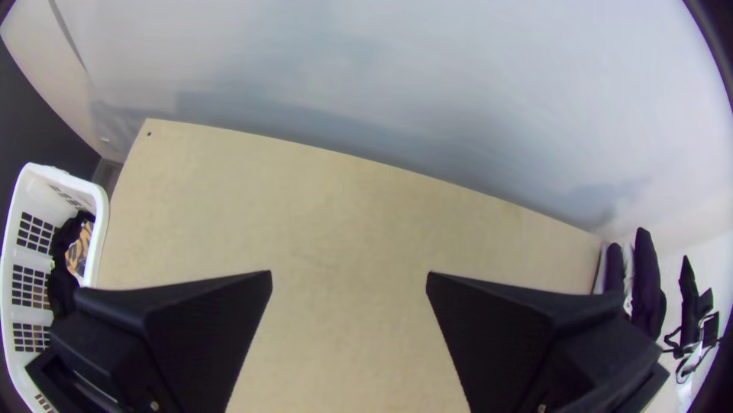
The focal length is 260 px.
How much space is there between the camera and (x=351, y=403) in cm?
25.0

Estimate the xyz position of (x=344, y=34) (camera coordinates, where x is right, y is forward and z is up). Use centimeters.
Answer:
(-0.4, 28.6, 22.8)

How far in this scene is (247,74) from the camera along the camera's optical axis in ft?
1.209

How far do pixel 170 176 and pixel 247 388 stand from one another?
278 millimetres

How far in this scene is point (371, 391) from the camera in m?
0.259

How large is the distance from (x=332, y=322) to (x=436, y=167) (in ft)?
1.291

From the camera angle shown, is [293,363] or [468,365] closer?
[468,365]

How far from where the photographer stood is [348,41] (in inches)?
11.66

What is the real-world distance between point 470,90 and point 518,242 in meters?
0.246

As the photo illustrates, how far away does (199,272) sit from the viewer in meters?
0.264

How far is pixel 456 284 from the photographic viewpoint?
84mm

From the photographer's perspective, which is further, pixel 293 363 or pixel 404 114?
pixel 404 114

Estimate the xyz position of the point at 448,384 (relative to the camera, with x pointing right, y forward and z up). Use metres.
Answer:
(0.132, 0.274, -0.227)

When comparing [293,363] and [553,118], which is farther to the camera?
[553,118]

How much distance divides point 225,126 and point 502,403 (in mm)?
594

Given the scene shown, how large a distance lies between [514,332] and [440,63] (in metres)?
0.350

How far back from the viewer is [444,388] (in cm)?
27.2

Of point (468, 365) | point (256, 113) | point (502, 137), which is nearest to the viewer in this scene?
point (468, 365)

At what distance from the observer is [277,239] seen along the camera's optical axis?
0.292m

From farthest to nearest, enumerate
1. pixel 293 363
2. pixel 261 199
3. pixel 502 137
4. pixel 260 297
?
1. pixel 502 137
2. pixel 261 199
3. pixel 293 363
4. pixel 260 297

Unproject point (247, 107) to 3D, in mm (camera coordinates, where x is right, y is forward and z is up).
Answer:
(-189, 444, 196)

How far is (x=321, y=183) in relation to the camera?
0.321 metres

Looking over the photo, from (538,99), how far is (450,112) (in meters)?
0.152
